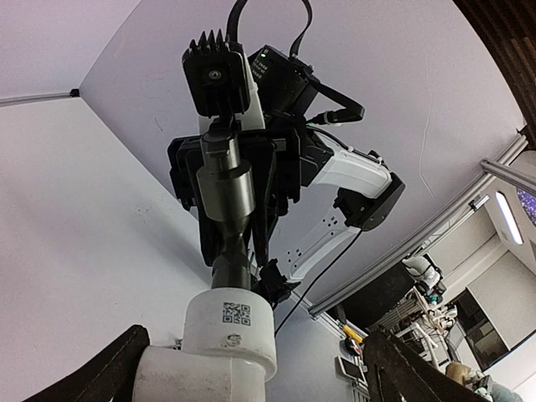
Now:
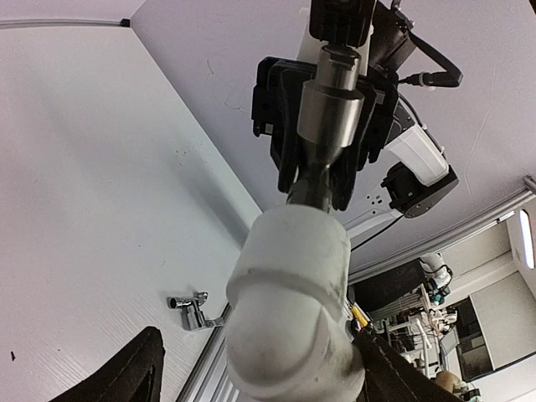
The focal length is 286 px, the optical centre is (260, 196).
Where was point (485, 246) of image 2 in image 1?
[470, 235]
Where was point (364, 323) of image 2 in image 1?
[360, 340]
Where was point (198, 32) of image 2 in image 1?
[142, 92]
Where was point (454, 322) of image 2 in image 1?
[455, 316]
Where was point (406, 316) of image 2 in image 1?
[409, 323]
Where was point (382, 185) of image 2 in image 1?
[334, 206]
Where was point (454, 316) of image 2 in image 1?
[454, 310]
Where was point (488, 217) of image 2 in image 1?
[454, 208]
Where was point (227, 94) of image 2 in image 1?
hidden
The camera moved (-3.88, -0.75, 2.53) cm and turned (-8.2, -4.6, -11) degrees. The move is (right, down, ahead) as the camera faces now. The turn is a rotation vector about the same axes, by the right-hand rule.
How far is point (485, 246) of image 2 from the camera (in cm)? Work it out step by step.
Same point in image 1: (470, 235)
Lens distortion: too large to triangulate
Depth ≈ 420.7 cm
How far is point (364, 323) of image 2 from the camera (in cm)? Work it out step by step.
Same point in image 1: (360, 340)
Lens distortion: too large to triangulate
Depth ≈ 97.5 cm
